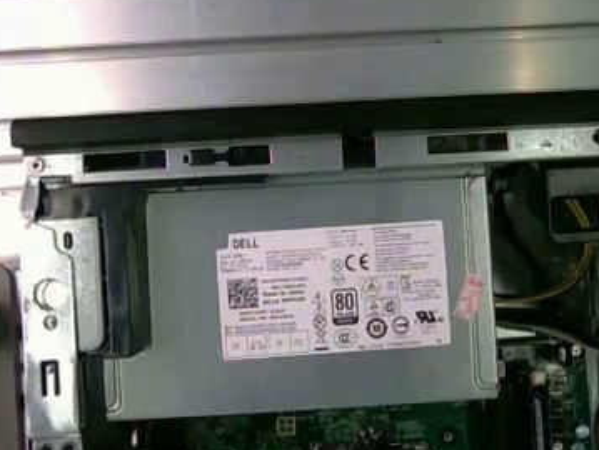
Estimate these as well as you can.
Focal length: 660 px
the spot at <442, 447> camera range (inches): 14.4
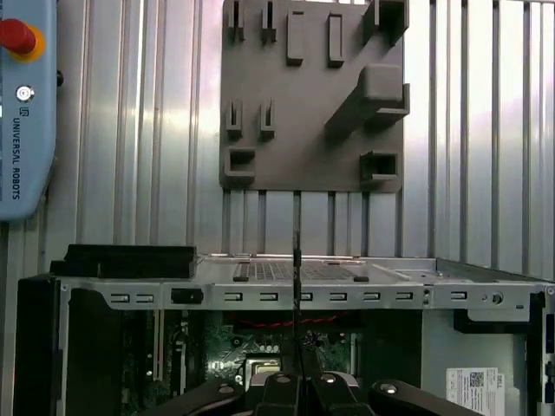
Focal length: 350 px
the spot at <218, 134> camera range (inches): 15.1
